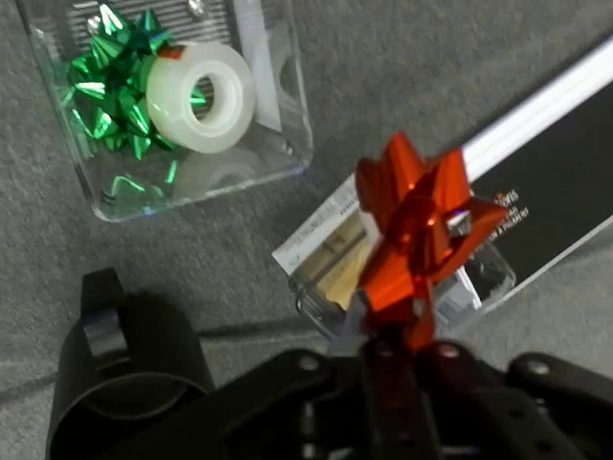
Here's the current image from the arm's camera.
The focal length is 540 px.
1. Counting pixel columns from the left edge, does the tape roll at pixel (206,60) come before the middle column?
yes
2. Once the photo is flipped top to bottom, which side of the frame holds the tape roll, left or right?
left
